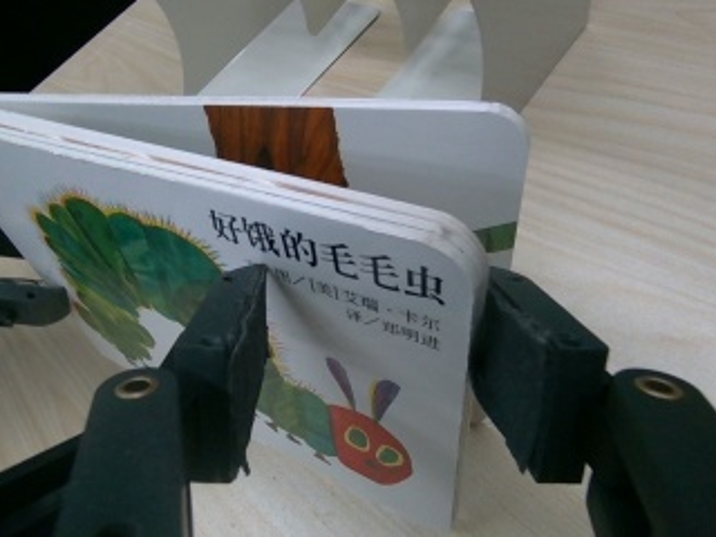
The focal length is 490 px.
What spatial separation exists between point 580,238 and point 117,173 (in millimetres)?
187

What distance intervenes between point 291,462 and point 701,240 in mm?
188

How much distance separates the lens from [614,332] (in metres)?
0.193

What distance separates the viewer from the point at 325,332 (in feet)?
0.340

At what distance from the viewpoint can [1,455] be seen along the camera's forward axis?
0.778ft

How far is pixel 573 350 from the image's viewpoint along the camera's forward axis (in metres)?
0.069

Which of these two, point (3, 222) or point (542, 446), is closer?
point (542, 446)

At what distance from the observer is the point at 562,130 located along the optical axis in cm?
24.9

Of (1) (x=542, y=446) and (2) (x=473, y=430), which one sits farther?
(2) (x=473, y=430)

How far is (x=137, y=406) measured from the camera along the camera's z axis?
0.061m

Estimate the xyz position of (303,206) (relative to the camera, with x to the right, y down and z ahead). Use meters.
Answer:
(-0.009, -0.010, 0.082)

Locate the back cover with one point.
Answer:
(390, 139)

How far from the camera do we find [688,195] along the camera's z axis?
21.4 centimetres

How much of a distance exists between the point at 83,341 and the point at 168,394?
0.236 metres

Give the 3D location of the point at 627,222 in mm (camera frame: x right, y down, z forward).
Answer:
(115, -20, 215)

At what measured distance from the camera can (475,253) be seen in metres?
0.077

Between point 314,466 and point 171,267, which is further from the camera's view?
point 314,466

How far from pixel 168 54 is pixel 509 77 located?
0.966 feet
